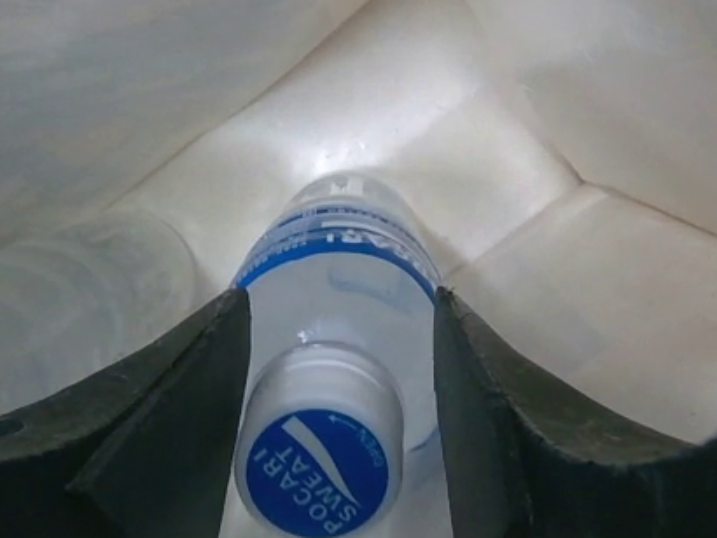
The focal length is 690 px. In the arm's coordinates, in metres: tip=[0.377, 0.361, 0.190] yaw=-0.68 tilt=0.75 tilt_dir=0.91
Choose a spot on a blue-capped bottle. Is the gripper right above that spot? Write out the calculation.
Blue-capped bottle: at (340, 278)
Where the gripper would land: (339, 302)
Error right in the picture ≈ 0.000 m
Error up in the picture ≈ 0.005 m
Picture right, in the arm's axes = (cos(yaw), sin(yaw)) = (cos(-0.68), sin(-0.68)) = (0.778, -0.629)
Picture up, in the arm's axes = (-sin(yaw), cos(yaw)) = (0.629, 0.778)
Move = error right × picture right + error up × picture up = 0.000 × (0.778, -0.629) + 0.005 × (0.629, 0.778) = (0.003, 0.004) m
Goal = tip + move = (0.377, 0.361) + (0.003, 0.004) = (0.380, 0.365) m
Distance to move = √(0.003² + 0.004²) = 0.005 m
Lined up (within 0.02 m)? 0.005 < 0.02, so yes
